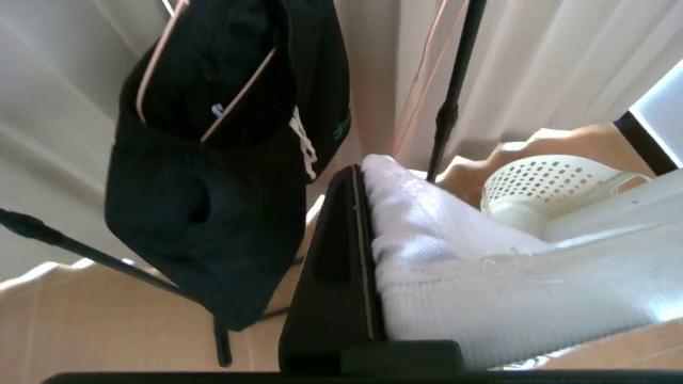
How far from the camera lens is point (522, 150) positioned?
58.13 inches

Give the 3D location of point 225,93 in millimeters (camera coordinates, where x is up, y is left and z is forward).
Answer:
(123, 137, 435)

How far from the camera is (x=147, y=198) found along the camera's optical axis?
36.8cm

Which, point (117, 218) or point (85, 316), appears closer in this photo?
point (117, 218)

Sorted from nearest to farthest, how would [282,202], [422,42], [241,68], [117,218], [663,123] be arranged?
1. [117,218]
2. [241,68]
3. [282,202]
4. [422,42]
5. [663,123]

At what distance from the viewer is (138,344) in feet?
4.26

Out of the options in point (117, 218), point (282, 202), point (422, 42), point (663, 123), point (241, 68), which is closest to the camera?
point (117, 218)

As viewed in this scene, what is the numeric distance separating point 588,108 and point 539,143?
0.24 metres

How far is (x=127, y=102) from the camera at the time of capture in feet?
1.06

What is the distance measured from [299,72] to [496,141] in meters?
1.05

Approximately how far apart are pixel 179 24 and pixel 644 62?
139.1 centimetres

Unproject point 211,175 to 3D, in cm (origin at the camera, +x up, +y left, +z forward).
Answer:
(1.9, 14.5, 40.8)

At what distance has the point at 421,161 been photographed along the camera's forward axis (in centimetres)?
135.8

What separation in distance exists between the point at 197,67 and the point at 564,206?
1.30 m

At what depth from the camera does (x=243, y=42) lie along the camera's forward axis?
1.415 feet

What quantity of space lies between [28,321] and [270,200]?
1438 millimetres

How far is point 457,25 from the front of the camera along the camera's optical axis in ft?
2.59

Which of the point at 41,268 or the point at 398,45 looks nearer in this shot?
the point at 398,45

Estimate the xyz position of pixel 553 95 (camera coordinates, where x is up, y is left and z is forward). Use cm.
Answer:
(31.7, -71.2, 113.9)

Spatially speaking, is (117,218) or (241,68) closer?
(117,218)

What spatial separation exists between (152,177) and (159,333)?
1.19 metres

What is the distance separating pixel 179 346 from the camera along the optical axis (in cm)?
127.8

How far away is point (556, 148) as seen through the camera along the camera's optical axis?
58.16 inches
